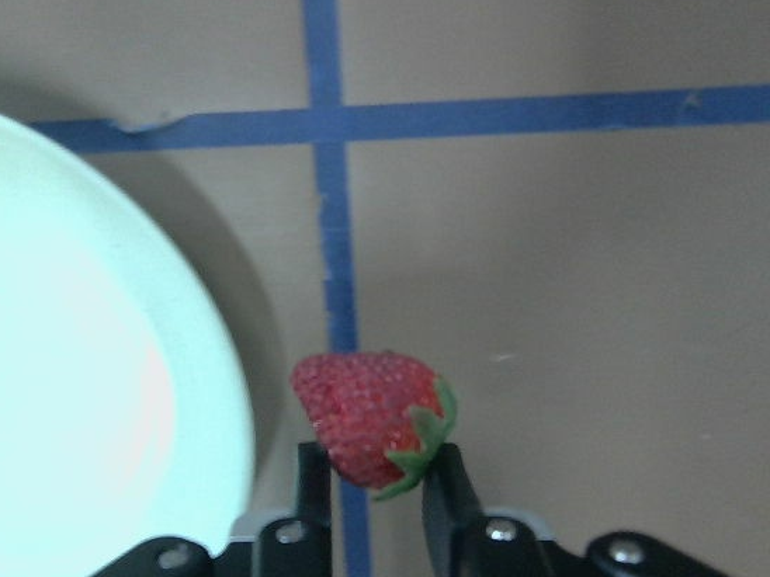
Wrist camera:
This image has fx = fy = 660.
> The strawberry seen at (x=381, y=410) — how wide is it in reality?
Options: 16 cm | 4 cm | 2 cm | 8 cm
4 cm
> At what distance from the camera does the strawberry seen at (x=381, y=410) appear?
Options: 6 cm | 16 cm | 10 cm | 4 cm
16 cm
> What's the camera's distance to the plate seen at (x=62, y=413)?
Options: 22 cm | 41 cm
22 cm
